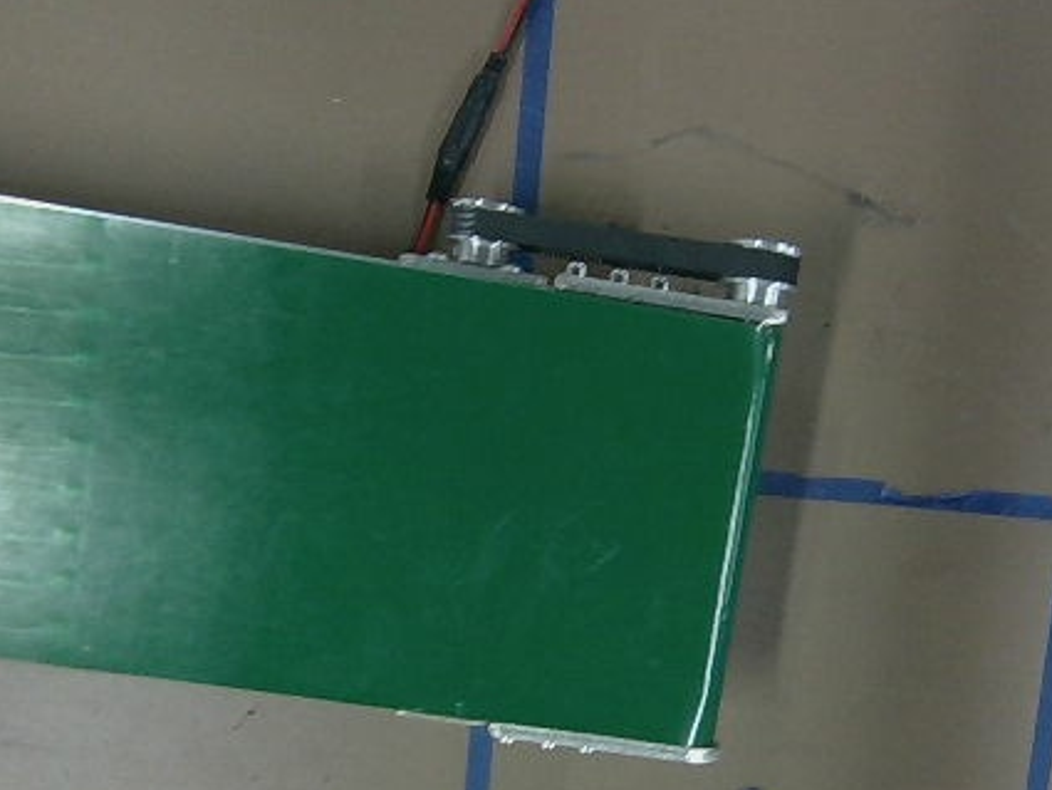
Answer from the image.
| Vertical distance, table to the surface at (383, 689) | 0.07 m |
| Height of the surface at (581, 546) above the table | 0.07 m |
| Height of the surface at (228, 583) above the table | 0.07 m |
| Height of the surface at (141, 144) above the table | 0.00 m |
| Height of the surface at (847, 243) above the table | 0.00 m |
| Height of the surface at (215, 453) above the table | 0.07 m |
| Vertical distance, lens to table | 0.45 m |
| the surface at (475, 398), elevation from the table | 0.07 m |
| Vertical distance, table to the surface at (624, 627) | 0.07 m |
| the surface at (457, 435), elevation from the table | 0.07 m |
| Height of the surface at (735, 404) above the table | 0.07 m |
